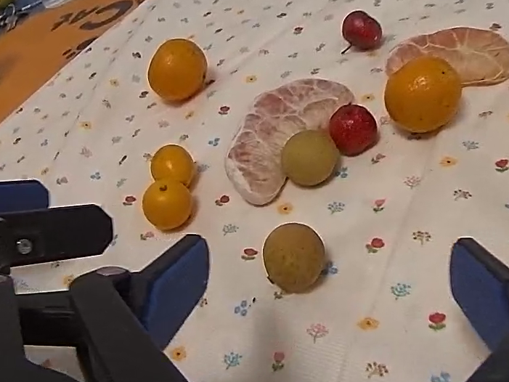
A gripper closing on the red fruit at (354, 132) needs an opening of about 2 cm.
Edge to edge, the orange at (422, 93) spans 4 cm.
